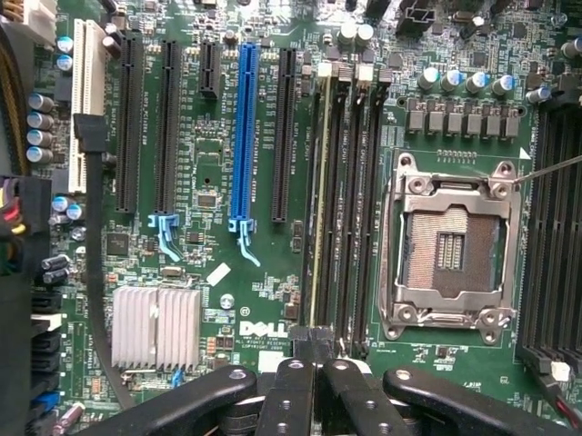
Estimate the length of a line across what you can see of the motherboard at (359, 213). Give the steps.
Physical size ~ 26.2 cm
Edges: (52, 213), (535, 213)
Apparent size = 535 - 52 = 483 px
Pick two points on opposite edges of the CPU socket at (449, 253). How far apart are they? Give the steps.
Physical size ~ 8.4 cm
Edges: (445, 327), (454, 175)
Apparent size = sqrt((454 - 445)**2 + (327 - 175)**2) = 152 px
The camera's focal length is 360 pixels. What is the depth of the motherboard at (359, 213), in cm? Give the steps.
Depth = focal length * physical size / apparent size = 360 * 26.2 / 483 = 19.5 cm
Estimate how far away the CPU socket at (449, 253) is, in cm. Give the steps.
Depth = focal length * physical size / apparent size = 360 * 8.4 / 152 = 19.9 cm
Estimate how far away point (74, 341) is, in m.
0.198
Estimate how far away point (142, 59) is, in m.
0.188
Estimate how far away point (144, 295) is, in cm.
18.7
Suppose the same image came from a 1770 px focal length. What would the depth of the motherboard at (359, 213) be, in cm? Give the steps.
Depth = focal length * physical size / apparent size = 1770 * 26.2 / 483 = 96.0 cm
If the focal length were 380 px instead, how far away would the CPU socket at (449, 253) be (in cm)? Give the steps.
Depth = focal length * physical size / apparent size = 380 * 8.4 / 152 = 21.0 cm
